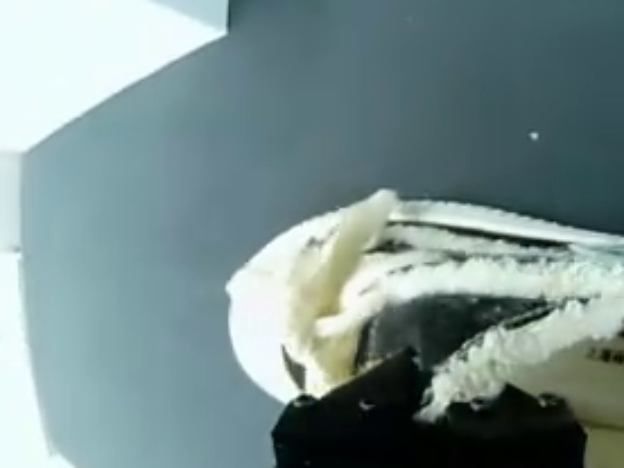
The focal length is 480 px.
what is distance of pixel <290, 116> to the camera
Answer in millimeters. Roughly is fine. Say it as you would aloud.
Answer: two hundred sixty-three millimetres
pixel <132, 168> further from lens than pixel <28, 240>
Write 1 for yes and 0 for no.
Answer: 0
What distance separates pixel <516, 93> from the camera in millimeters? Roughly is fine. Say it as you would aloud.
Answer: one hundred ninety millimetres
Report the point-to-point distance between pixel <290, 116> and pixel <453, 96>. Answer in millimeters. Roughly is fine. Say it as you would aloud.
Answer: ninety-five millimetres
How far away does pixel <376, 84> sit from the point where this was shot in millimeters? Roughly is fine. Say it as you would aloud.
Answer: two hundred thirty-one millimetres
